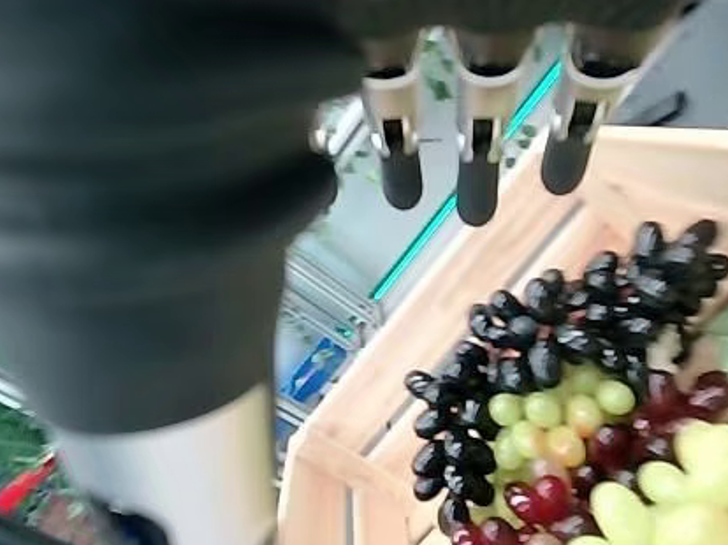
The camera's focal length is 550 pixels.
Tell me by how much pixel x=621, y=190 is farther from the camera than pixel x=138, y=348. Give it in mm. Number only.
Answer:
285
Camera-wise, pixel x=574, y=345 or pixel x=138, y=264, which is closer?
Answer:
pixel x=138, y=264
From this vantage point, how far off is pixel x=489, y=164? Give it in mm. Number only.
Answer:
174
Quick one: depth of pixel x=208, y=303? Give it in mm. Number only.
Answer:
71
Estimate depth: pixel x=553, y=347. Give it in mm. Number only.
Answer:
268
